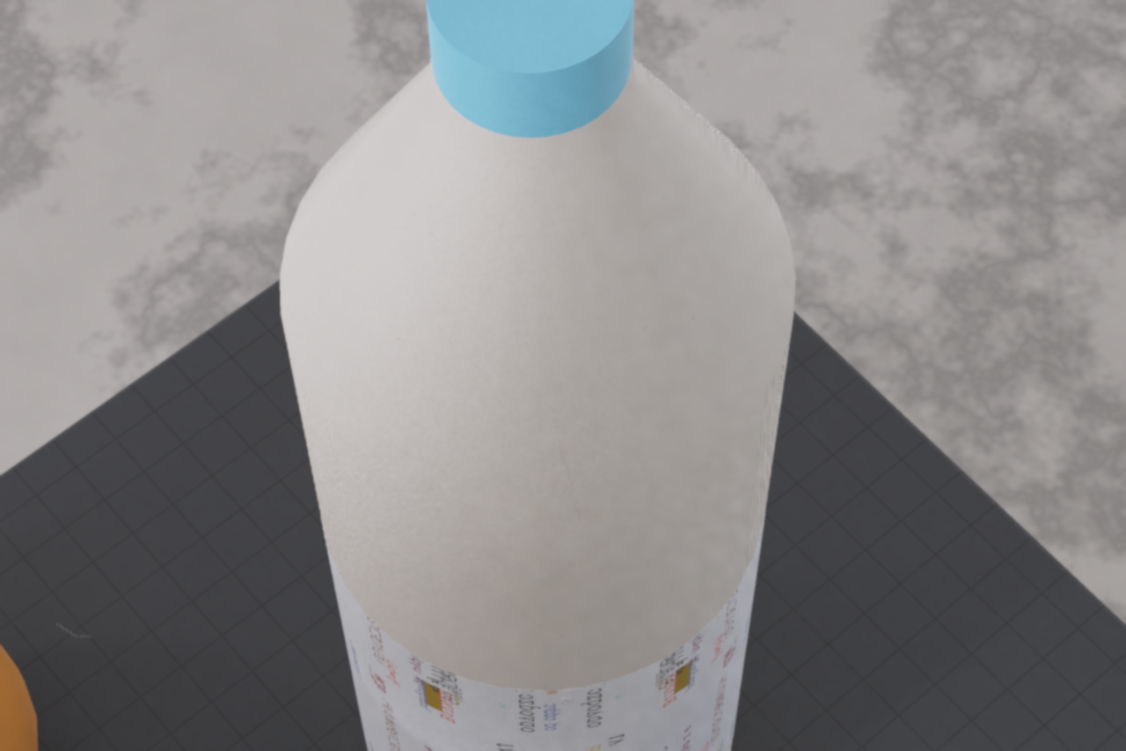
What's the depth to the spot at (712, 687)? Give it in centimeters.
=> 51.8 cm
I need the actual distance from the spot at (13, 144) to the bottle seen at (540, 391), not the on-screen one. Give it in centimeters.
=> 133.6 cm
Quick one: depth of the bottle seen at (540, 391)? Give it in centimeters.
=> 39.7 cm
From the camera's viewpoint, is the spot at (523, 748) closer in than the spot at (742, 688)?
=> yes
